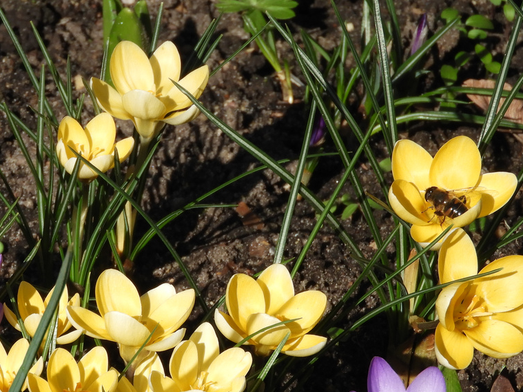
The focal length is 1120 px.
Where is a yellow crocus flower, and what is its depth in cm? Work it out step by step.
Location: (486, 306)
Edges: (447, 240), (515, 353)
Apparent size = sqrt((515 - 447)**2 + (353 - 240)**2) = 132 px
Physical size ~ 4.5 cm
Depth = focal length * physical size / apparent size = 1120 * 4.5 / 132 = 38.2 cm
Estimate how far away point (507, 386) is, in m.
0.451
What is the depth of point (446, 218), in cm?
39.1
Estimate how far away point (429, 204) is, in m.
0.400
